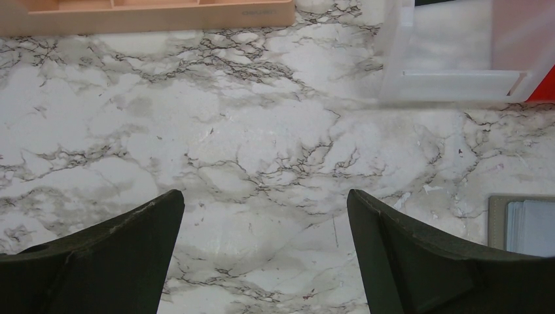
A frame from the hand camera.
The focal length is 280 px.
please estimate depth for the point at (427, 86)
A. 0.157 meters B. 0.105 meters C. 0.234 meters
Answer: C.
please estimate depth for the point at (199, 223)
A. 0.134 meters B. 0.286 meters
Answer: B.
please estimate depth for the point at (504, 173)
A. 0.129 meters B. 0.263 meters C. 0.536 meters
Answer: B.
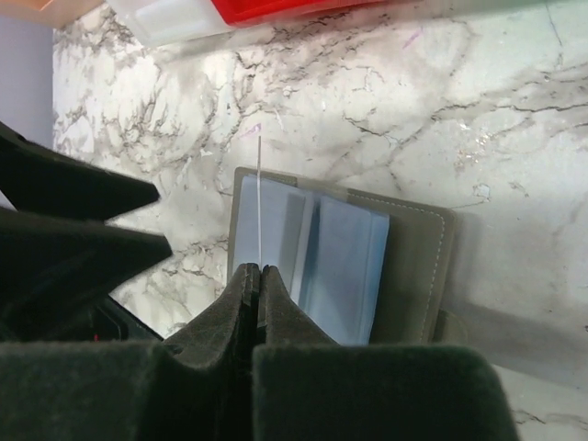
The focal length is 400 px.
please estimate depth for the point at (221, 169)
A. 0.294 meters B. 0.078 meters C. 0.040 meters D. 0.151 meters
Answer: A.
please estimate depth for the point at (102, 109)
A. 0.231 meters B. 0.471 meters
Answer: B.
please estimate depth for the point at (294, 93)
A. 0.237 meters B. 0.412 meters C. 0.137 meters
Answer: A.
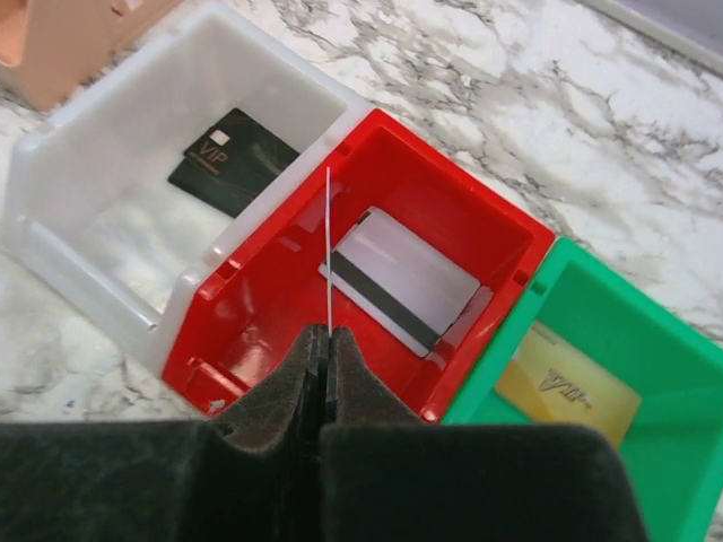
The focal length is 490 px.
please estimate depth for the point at (168, 349)
A. 0.240 meters B. 0.116 meters C. 0.167 meters
Answer: A.
please estimate depth for the point at (611, 431)
A. 0.296 meters B. 1.222 meters C. 2.484 meters D. 0.601 meters
Answer: A.
please estimate depth for the point at (209, 132)
A. 0.472 meters B. 0.336 meters
Answer: B.
